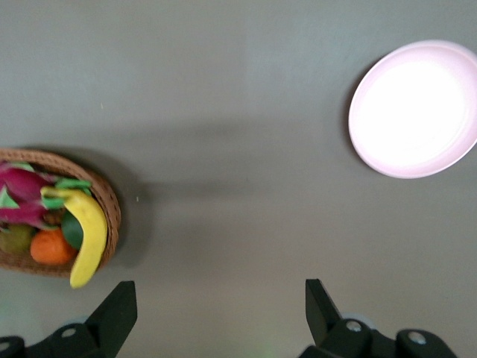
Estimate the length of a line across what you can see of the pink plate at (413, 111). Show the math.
True size: about 20.0 cm
Opposite edges: (412, 43), (412, 177)
Size in pixels = 177 - 43 = 134 px
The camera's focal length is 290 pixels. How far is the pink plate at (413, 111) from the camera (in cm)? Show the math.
Distance from the camera = focal length * true size / size in pixels = 290 * 20.0 / 134 = 43.3 cm
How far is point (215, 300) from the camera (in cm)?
59.9
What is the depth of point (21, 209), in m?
0.461
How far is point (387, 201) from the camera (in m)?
0.496
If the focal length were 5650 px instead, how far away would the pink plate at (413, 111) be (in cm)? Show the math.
Distance from the camera = focal length * true size / size in pixels = 5650 * 20.0 / 134 = 843.3 cm
